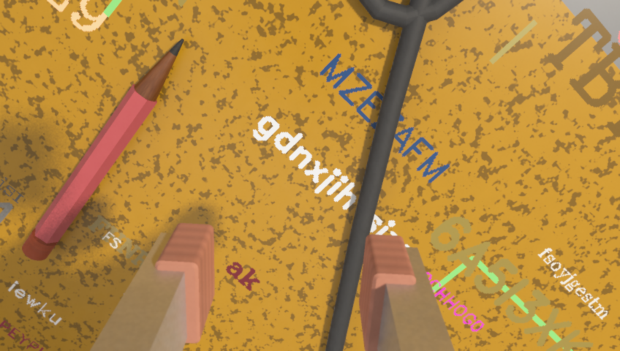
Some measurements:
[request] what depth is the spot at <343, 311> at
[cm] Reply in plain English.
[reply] In this image, the depth of the spot at <343, 311> is roughly 19.6 cm.
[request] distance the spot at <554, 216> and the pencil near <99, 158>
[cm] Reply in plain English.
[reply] The pencil near <99, 158> lies at a distance from the spot at <554, 216> of about 16.3 cm.
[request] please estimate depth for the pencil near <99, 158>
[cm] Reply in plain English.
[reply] The camera sees the pencil near <99, 158> at a depth of 17.7 cm.
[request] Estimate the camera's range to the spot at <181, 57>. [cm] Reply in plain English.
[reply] Along the camera's viewing axis, the spot at <181, 57> is 17.3 cm out.
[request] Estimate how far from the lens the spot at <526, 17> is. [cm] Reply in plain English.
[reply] The depth of the spot at <526, 17> is 16.4 cm.
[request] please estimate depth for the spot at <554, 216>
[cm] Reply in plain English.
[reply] The distance from the camera to the spot at <554, 216> is 18.7 cm.
